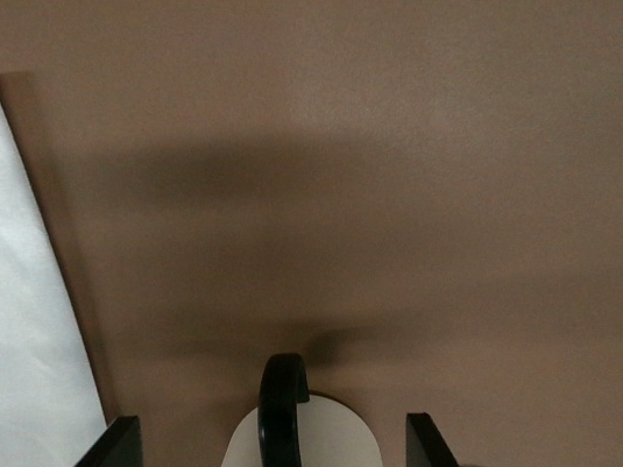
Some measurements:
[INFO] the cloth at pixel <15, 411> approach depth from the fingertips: 10.0 cm
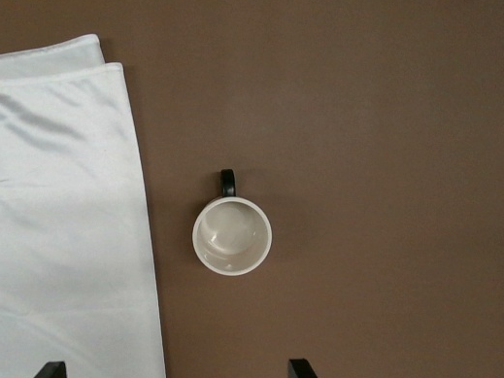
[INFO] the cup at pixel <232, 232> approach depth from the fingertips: 36.9 cm
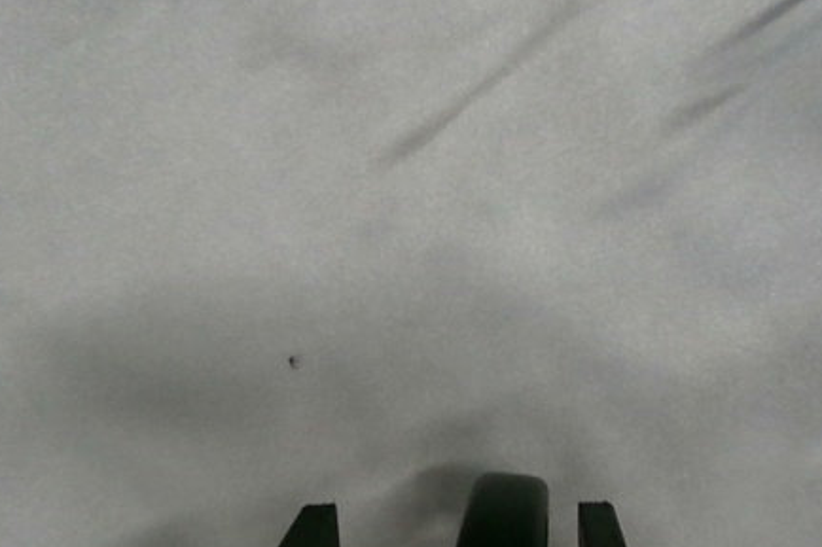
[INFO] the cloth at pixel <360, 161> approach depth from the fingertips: 2.7 cm
